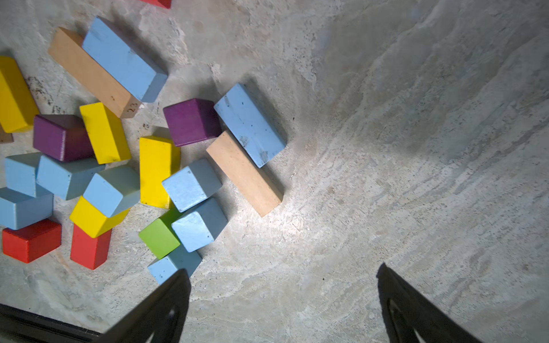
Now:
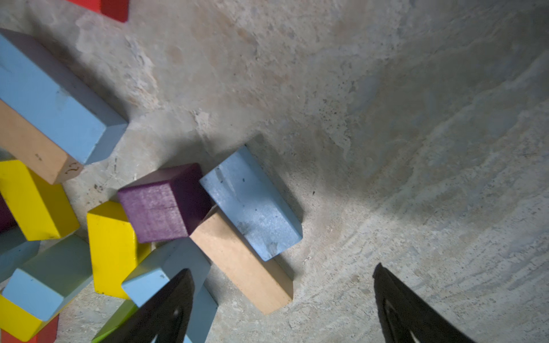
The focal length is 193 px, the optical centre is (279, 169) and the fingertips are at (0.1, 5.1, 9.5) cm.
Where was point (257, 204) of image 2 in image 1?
[252, 121]
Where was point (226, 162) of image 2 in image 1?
[231, 91]
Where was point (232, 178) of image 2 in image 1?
[235, 102]
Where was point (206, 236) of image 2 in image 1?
[218, 149]
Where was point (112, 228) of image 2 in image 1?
[156, 147]
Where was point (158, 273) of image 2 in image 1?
[187, 169]
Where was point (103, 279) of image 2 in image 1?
[147, 190]
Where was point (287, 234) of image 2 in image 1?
[274, 143]
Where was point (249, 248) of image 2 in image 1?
[248, 158]
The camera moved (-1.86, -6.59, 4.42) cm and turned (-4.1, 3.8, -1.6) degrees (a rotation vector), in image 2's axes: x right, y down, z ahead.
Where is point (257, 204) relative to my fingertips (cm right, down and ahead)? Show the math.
In image 1: (252, 121)
Lens distortion: small, but non-square pixels can throw off triangulation
Depth by eye ≈ 10.7 cm
Right of the camera = (x - centre x) × depth / focal length = (257 - 279) × 10.7 / 193 = -1.2 cm
Down from the camera = (y - centre y) × depth / focal length = (204 - 169) × 10.7 / 193 = 1.9 cm
Offset = (right, down, depth) - fingertips = (-1.2, 1.9, 10.7) - (0.1, 5.1, 9.5) = (-1.3, -3.2, 1.2) cm
Between the fingers? no
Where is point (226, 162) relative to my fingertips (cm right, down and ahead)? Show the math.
In image 1: (231, 91)
Lens distortion: small, but non-square pixels can throw off triangulation
Depth by eye ≈ 10.1 cm
Right of the camera = (x - centre x) × depth / focal length = (226 - 279) × 10.1 / 193 = -2.8 cm
Down from the camera = (y - centre y) × depth / focal length = (162 - 169) × 10.1 / 193 = -0.4 cm
Offset = (right, down, depth) - fingertips = (-2.8, -0.4, 10.1) - (0.1, 5.1, 9.5) = (-2.9, -5.5, 0.6) cm
Between the fingers? no
